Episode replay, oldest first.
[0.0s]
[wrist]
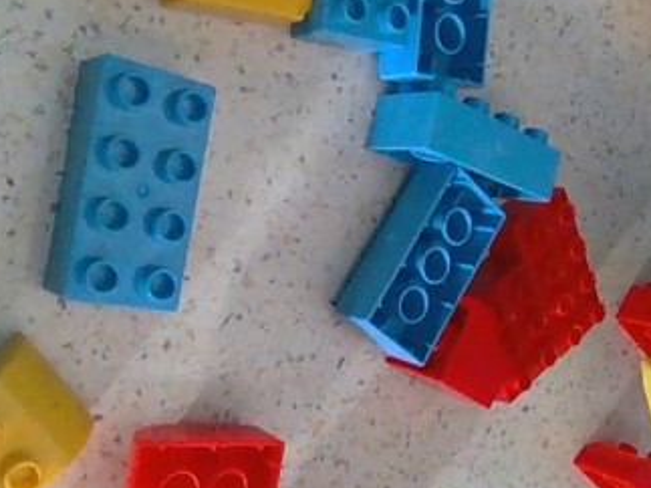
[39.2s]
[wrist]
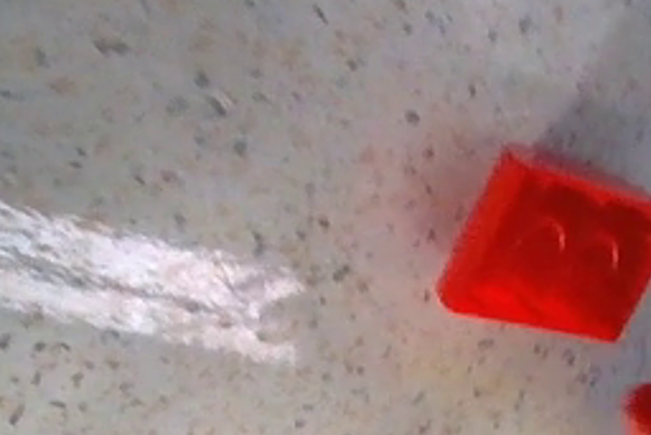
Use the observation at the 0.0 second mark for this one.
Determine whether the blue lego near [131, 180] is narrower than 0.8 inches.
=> no
